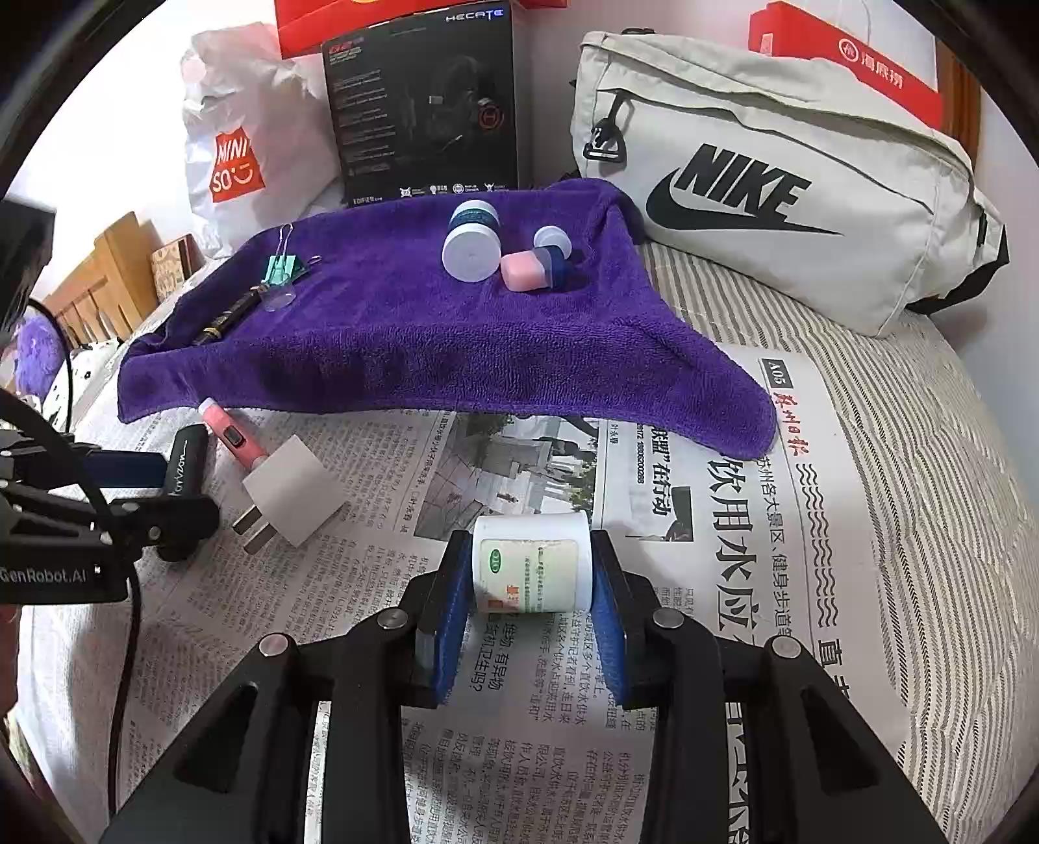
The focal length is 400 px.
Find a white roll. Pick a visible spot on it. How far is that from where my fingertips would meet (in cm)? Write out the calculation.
Where the fingertips would meet: pixel (531, 551), depth ≈ 12.9 cm
White roll: pixel (532, 563), depth ≈ 10.0 cm
Ahead = object depth - fingertip depth = 10.0 - 12.9 = -2.9 cm
Right of the fingertips ≈ 0.0 cm
Down from the fingertips ≈ -0.5 cm
Total distance = √(ahead² + right² + down²) = √((-2.9)² + 0.0² + (-0.5)²) = 2.9 cm
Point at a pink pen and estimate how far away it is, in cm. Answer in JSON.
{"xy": [239, 443], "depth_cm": 14.1}
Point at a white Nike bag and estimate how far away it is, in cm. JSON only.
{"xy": [784, 171], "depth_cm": 17.9}
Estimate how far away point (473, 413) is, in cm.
16.9
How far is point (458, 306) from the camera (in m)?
0.216
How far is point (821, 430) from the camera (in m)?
0.145
